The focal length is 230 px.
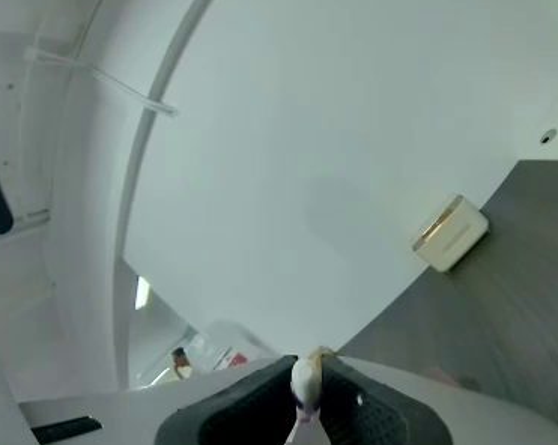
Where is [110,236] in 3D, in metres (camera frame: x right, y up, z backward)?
(-1.039, -0.065, -1.254)

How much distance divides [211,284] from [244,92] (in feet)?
2.73

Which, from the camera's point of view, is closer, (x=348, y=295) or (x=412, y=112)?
(x=412, y=112)

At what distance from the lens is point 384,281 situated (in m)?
0.71

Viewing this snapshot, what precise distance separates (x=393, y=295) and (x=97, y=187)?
5.422ft

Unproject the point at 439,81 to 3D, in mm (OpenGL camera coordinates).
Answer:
(446, 421, -513)

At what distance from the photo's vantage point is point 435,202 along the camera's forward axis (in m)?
0.59

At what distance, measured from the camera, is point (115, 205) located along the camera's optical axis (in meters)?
1.15

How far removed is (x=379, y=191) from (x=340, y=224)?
167 mm

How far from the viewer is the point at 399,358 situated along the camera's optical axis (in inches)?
18.06

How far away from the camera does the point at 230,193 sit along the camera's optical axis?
88.3 cm

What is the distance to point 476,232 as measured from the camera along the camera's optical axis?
17.49 inches

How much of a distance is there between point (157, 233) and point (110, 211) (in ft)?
1.23

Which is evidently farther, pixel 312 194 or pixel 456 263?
pixel 312 194

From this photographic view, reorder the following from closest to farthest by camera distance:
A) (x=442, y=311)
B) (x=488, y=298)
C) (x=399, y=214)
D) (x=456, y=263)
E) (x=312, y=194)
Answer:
(x=488, y=298) → (x=442, y=311) → (x=456, y=263) → (x=399, y=214) → (x=312, y=194)

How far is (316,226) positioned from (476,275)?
504 mm

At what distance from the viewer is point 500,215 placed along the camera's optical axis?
17.10 inches

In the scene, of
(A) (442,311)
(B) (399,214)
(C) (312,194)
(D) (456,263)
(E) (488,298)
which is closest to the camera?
(E) (488,298)

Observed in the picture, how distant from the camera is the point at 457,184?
55.5 cm

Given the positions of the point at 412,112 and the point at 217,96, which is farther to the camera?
the point at 217,96

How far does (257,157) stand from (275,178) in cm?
10.1

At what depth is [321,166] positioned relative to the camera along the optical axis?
720 mm

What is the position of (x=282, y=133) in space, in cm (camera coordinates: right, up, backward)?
(0.7, 30.0, -74.6)
